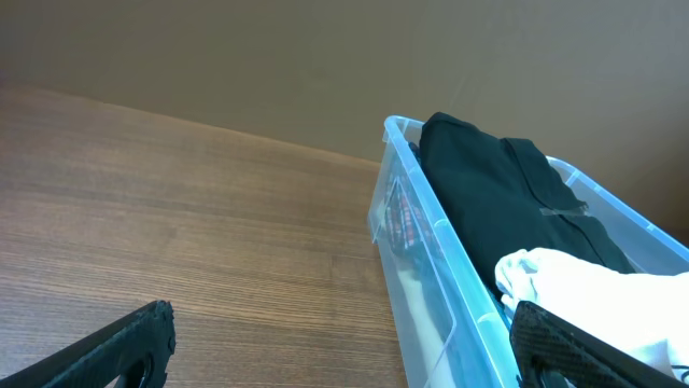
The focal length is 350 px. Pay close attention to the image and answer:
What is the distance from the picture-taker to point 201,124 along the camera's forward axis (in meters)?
0.58

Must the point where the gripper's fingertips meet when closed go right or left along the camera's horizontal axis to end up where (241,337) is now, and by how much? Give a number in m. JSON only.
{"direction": "left", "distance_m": 0.080}

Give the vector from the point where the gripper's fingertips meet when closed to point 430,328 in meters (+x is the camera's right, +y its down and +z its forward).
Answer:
(0.063, 0.065, 0.162)

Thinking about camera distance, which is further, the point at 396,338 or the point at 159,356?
the point at 396,338

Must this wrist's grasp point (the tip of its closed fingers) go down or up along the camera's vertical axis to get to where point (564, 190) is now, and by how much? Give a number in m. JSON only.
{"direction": "up", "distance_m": 0.039}

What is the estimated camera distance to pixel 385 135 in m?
0.41

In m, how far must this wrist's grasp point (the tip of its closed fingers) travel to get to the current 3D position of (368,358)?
0.22

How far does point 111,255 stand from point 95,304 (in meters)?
0.05

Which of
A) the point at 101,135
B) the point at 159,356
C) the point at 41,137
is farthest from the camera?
the point at 101,135

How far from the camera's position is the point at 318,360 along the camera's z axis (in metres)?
0.28

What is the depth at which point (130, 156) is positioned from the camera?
0.44 m

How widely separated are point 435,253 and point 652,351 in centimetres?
11.9

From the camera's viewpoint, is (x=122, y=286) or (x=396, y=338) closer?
(x=122, y=286)

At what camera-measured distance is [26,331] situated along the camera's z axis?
232 millimetres

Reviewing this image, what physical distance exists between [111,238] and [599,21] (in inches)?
28.59

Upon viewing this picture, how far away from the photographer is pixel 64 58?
51.1cm

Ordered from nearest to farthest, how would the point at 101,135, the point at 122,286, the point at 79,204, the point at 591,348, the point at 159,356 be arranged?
the point at 591,348 < the point at 159,356 < the point at 122,286 < the point at 79,204 < the point at 101,135

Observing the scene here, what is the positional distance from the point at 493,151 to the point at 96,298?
1.334 ft

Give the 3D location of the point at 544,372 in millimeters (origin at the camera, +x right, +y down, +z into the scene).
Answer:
(47, 42, 83)

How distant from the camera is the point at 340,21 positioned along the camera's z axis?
0.52 metres

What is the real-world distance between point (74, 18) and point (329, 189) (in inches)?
16.96

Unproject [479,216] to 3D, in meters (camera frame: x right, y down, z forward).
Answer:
(0.121, 0.019, 0.316)

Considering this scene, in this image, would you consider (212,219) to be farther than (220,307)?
Yes

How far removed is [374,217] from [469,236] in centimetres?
15.9

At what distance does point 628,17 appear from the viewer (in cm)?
54.4

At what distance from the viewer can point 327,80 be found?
56.1 centimetres

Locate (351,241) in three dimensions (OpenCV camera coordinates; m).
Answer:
(0.007, 0.056, 0.420)
